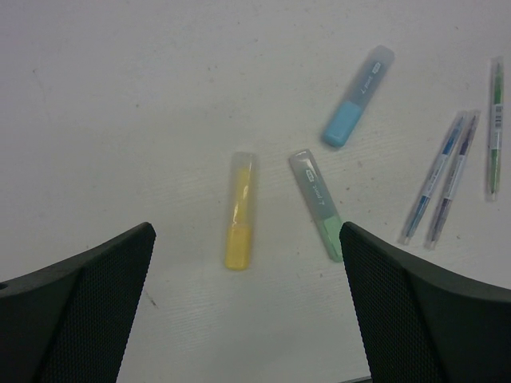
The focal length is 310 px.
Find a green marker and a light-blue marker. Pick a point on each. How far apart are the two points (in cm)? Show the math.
Green marker: pixel (497, 65), depth ≈ 32.7 cm
Light-blue marker: pixel (357, 97), depth ≈ 31.4 cm
Offset in the image plane ≈ 15.9 cm
Depth offset = 32.7 − 31.4 = 1.3 cm
Distance = √(offset in the image plane² + depth offset²) = √(15.9² + 1.3²) = 16.0 cm
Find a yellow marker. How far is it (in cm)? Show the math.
Position in the image: (238, 246)
Edges: (236, 270), (245, 153)
Apparent size = √((245 − 236)² + (270 − 153)²) = 117 px
Physical size ≈ 11.9 cm
Depth = focal length × physical size / apparent size = 310 × 11.9 / 117 = 31.5 cm
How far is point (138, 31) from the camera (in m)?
0.341
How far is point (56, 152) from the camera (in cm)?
33.2
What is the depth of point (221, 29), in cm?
33.8
